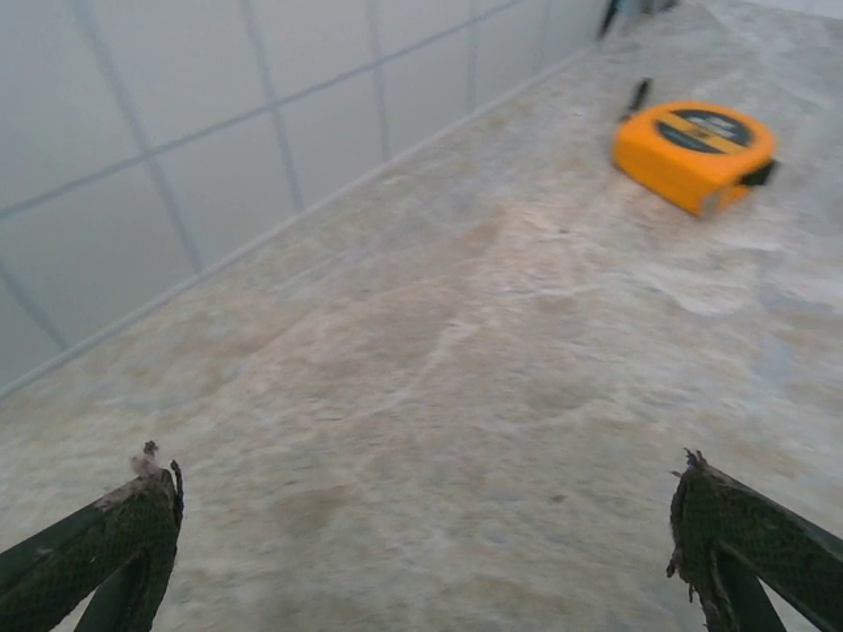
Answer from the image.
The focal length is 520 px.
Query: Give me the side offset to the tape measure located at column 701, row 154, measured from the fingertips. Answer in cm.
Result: right: 12 centimeters
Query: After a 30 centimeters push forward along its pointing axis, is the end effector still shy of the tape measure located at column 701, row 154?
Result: no
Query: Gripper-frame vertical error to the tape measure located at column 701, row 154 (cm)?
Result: up: 4 centimeters
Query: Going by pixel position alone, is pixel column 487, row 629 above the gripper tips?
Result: no
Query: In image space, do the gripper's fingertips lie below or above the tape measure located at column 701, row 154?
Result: below
